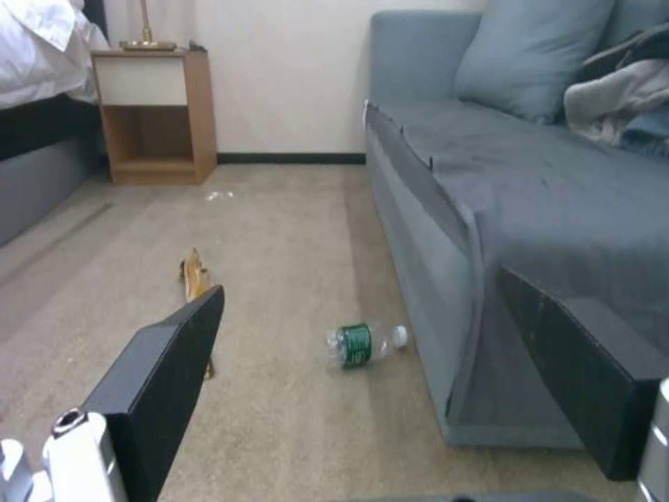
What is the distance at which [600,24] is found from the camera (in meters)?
0.972

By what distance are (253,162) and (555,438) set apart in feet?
5.584

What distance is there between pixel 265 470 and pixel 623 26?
123.3 cm

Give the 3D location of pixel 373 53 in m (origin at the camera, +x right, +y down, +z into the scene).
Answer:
(0.187, -0.691, 1.615)

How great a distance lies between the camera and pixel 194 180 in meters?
1.605

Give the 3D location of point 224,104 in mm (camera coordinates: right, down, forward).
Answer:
(-581, -571, 1808)

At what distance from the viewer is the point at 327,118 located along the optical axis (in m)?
1.851

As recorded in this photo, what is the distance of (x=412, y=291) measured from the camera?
0.679m

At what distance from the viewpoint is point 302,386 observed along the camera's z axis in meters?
0.655

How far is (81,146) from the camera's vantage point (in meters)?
1.573

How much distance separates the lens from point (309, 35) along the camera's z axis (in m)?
1.726

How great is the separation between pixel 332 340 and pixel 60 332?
2.050ft

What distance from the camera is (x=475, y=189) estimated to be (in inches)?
19.32

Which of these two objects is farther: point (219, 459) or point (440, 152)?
point (440, 152)

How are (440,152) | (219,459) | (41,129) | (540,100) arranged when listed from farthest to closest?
(41,129), (540,100), (440,152), (219,459)

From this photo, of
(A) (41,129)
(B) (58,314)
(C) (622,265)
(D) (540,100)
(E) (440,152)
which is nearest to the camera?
(C) (622,265)

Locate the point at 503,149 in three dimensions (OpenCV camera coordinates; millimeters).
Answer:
(349, -152, 702)

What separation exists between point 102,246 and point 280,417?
33.77 inches

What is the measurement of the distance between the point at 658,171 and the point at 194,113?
158.8cm

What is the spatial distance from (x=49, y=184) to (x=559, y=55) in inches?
71.85

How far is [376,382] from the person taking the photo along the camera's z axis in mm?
664

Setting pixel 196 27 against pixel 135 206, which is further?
pixel 196 27

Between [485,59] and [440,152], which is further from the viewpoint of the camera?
[485,59]
